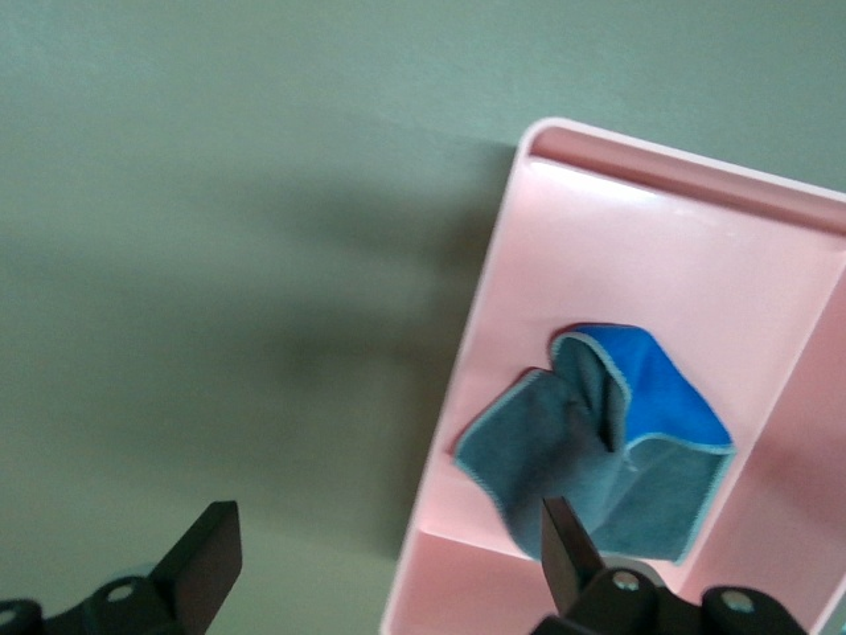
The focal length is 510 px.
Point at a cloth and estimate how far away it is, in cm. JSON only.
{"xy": [595, 443], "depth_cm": 31.7}
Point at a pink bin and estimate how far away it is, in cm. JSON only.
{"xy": [740, 253], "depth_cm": 33.3}
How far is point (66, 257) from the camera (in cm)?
37.0
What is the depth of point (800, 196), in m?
0.261
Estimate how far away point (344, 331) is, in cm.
37.0
